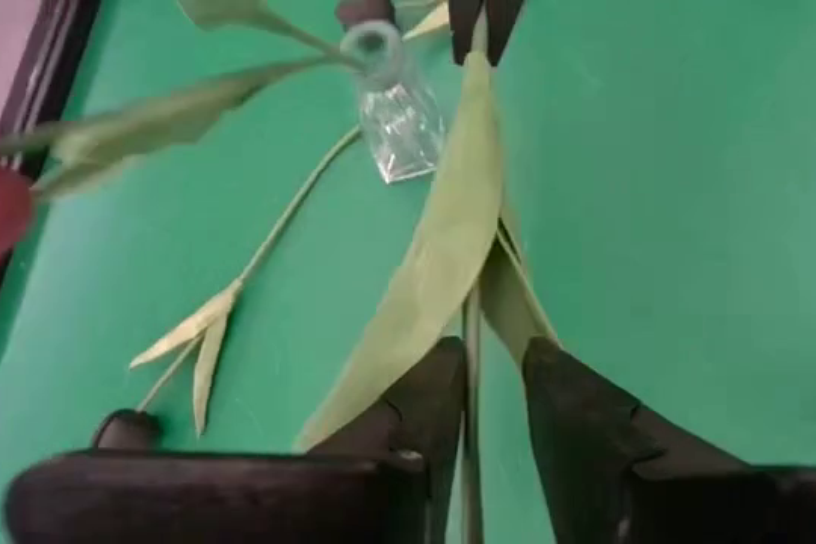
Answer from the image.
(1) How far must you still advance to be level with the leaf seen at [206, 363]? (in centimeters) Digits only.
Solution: 21.0
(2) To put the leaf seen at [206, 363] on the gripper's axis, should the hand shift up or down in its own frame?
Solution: down
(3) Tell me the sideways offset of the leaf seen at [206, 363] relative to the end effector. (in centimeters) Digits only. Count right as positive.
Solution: -17.9
